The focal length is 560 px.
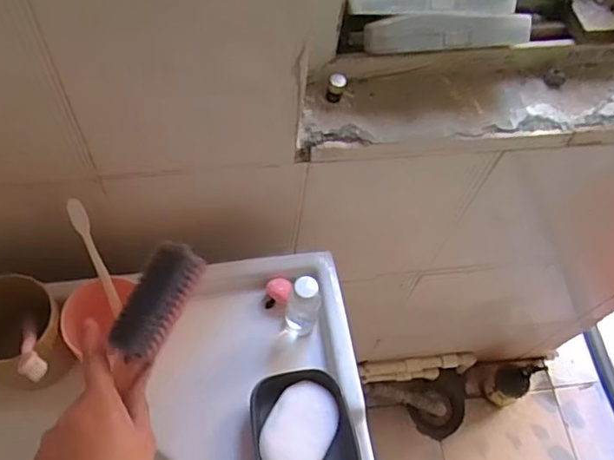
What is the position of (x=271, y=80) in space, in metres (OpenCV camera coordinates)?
(-0.036, -0.149, 0.554)

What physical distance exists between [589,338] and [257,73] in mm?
1196

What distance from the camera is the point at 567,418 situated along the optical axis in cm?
134.5

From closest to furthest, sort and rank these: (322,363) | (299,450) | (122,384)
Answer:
(122,384), (299,450), (322,363)

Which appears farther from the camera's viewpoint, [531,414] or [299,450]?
[531,414]

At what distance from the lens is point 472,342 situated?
131.6 centimetres

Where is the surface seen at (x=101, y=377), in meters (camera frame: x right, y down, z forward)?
(-0.152, 0.108, 0.402)

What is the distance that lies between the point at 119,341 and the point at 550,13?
53.5cm

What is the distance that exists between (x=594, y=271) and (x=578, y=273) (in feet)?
0.183

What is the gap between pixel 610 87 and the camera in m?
0.589

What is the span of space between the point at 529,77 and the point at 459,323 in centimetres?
80.4

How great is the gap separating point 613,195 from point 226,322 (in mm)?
948

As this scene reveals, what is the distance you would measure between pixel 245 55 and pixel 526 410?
1142 millimetres

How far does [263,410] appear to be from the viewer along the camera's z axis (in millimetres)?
518

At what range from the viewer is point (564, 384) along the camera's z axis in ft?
4.509

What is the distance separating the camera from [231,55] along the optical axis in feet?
1.825

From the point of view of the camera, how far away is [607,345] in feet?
4.736

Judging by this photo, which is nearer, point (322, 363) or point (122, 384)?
point (122, 384)

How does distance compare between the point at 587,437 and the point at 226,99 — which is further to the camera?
the point at 587,437

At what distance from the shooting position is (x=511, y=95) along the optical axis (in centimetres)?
57.5

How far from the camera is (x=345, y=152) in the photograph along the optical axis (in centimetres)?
53.9

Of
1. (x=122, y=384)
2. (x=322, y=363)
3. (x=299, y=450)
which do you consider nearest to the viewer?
(x=122, y=384)

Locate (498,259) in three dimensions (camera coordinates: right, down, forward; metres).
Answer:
(0.435, 0.068, 1.302)
